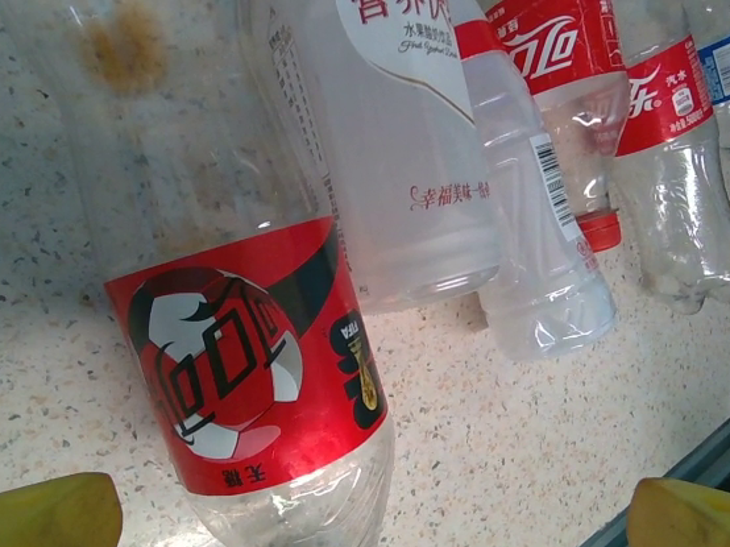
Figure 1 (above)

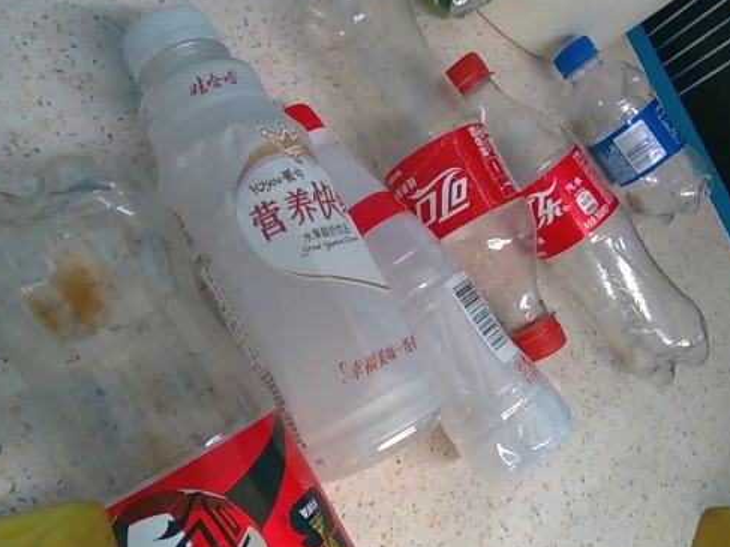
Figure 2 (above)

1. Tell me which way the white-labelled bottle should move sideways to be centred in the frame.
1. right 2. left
1
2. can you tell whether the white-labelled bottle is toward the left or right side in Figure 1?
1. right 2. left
1
